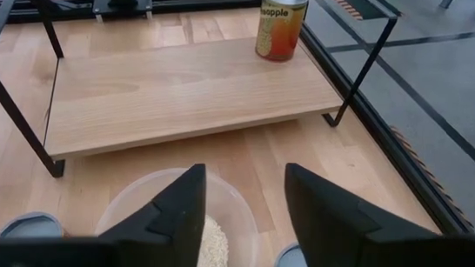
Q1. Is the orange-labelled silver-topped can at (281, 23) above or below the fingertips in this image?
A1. In the image, the orange-labelled silver-topped can at (281, 23) is above the fingertips.

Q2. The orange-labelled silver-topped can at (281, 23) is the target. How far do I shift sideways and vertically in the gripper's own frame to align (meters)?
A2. Shift 0.073 m right and 0.057 m up.

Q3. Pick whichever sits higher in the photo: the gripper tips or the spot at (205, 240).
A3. In the photo, the gripper tips appear higher than the spot at (205, 240).

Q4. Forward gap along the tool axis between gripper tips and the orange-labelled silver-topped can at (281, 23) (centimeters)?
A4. Around 34.9 cm forward.

